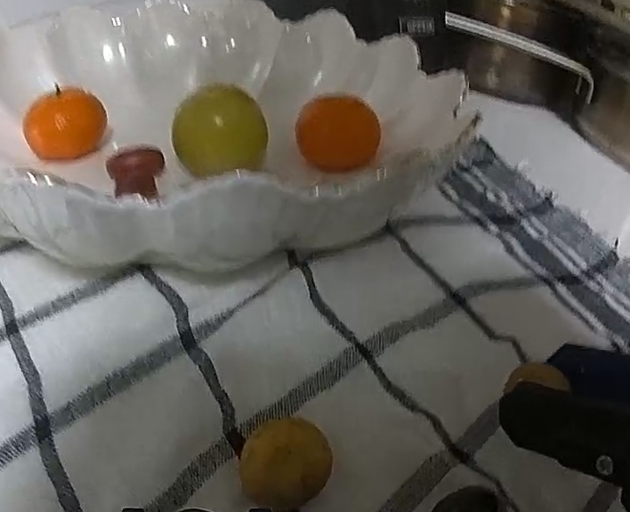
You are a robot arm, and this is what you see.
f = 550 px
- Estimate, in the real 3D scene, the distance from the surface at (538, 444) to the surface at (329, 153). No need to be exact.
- Roughly 187 mm
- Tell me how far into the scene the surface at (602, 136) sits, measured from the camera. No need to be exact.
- Roughly 433 mm
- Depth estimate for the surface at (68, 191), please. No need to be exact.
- Roughly 146 mm
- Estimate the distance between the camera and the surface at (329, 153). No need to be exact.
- Roughly 279 mm
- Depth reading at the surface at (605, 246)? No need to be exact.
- Roughly 296 mm
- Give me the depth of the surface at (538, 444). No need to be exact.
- Roughly 129 mm
